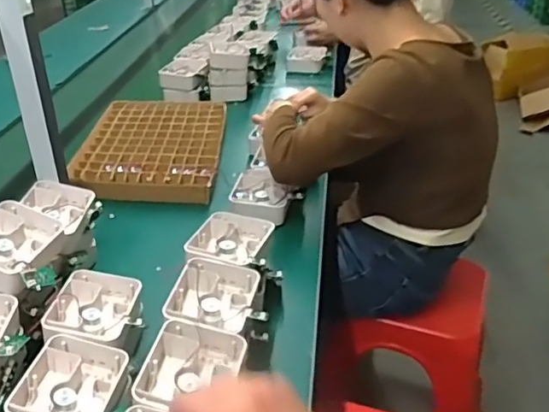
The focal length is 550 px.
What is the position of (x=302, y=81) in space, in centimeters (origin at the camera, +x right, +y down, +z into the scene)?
(6.3, -35.3, 166.7)

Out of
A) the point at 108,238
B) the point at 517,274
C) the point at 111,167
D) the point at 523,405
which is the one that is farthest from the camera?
the point at 517,274

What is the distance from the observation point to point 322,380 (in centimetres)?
114.4

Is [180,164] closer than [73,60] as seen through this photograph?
Yes

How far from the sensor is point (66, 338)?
60.2cm

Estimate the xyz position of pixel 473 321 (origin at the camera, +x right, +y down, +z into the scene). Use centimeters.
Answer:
(37.4, 23.3, 121.1)

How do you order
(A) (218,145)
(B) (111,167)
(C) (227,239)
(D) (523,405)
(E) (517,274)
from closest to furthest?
1. (C) (227,239)
2. (B) (111,167)
3. (A) (218,145)
4. (D) (523,405)
5. (E) (517,274)

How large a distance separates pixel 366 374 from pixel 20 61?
1.25m

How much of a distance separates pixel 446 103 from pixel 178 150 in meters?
0.49

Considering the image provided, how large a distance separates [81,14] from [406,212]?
173.0 centimetres

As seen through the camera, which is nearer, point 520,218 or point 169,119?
point 169,119

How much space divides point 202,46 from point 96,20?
3.127 feet

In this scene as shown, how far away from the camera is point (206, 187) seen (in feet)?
3.34

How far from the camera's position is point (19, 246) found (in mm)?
656

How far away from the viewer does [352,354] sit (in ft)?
3.85

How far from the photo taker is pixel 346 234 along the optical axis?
1.18 m

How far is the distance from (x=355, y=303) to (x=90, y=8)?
182.5 cm

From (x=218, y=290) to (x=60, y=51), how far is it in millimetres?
1645

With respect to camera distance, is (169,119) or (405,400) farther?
(405,400)

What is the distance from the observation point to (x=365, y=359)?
1.60 m

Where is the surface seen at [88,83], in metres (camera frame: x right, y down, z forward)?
(-0.768, -0.510, 2.189)

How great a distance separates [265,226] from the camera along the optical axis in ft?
2.79

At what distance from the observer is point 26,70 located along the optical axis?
73.0 cm
